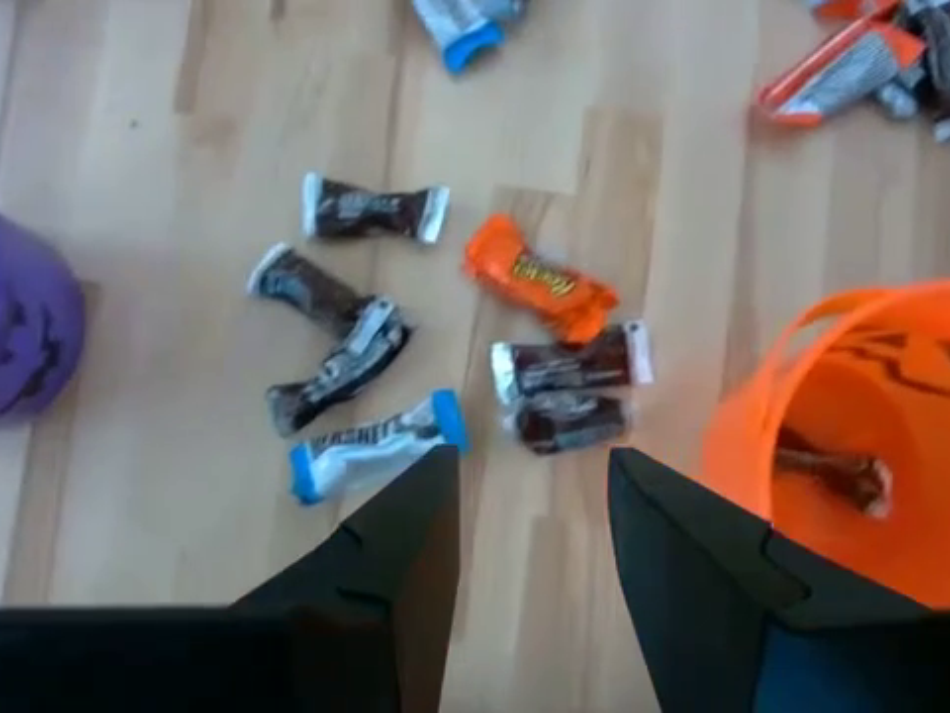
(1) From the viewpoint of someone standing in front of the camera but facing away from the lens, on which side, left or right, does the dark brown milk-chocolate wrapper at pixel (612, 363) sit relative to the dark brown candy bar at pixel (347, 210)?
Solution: Right.
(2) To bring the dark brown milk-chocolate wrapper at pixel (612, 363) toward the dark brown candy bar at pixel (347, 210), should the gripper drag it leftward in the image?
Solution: Yes.
